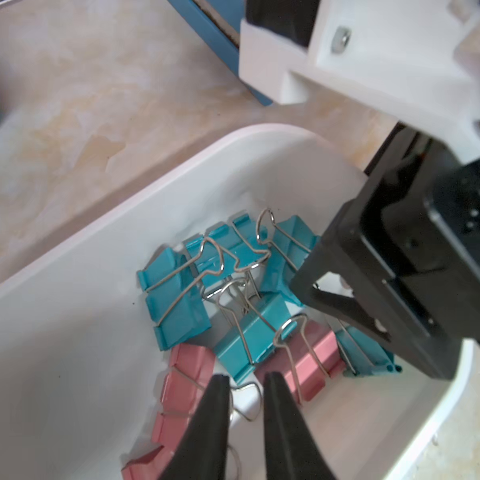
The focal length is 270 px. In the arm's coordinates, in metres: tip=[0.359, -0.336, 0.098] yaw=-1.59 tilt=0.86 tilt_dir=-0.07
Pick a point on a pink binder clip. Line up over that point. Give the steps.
Pink binder clip: pixel (310, 351)
Going straight down, the gripper lands at: (237, 376)
Error right in the picture: about 0.042 m
Error up in the picture: about 0.013 m
Picture right, in the arm's axes = (cos(yaw), sin(yaw)) = (cos(-1.59), sin(-1.59)) = (-0.019, -1.000)
Picture up, in the arm's axes = (-sin(yaw), cos(yaw)) = (1.000, -0.019)
Move = error right * picture right + error up * picture up = 0.042 * (-0.019, -1.000) + 0.013 * (1.000, -0.019) = (0.012, -0.042) m
Goal = tip + move = (0.359, -0.336) + (0.012, -0.042) = (0.371, -0.378) m
Distance to move = sqrt(0.012^2 + (-0.042)^2) = 0.044 m
Lined up before moving (within 0.02 m)? 0.044 >= 0.02, so no
